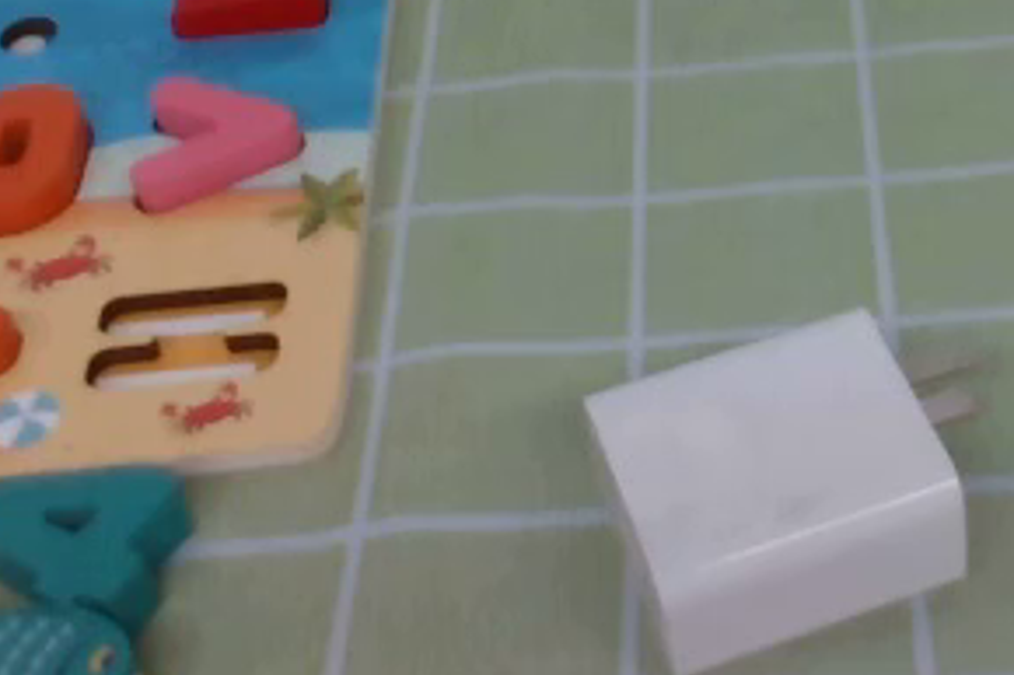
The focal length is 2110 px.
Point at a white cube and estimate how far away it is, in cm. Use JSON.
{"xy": [781, 477], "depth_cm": 33.9}
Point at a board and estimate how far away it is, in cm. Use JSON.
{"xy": [26, 162], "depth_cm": 42.8}
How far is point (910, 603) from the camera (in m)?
0.35
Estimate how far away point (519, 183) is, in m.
0.43
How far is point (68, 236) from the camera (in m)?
0.42
